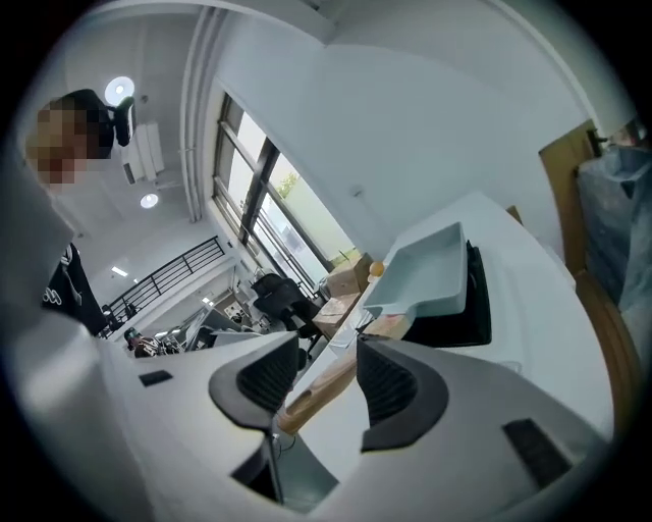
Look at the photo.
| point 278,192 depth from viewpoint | 94.1 in. |
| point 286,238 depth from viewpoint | 114.6 in. |
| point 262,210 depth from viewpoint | 117.6 in. |
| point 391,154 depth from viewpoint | 38.2 in. |
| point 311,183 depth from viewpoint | 60.7 in. |
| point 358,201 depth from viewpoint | 53.4 in. |
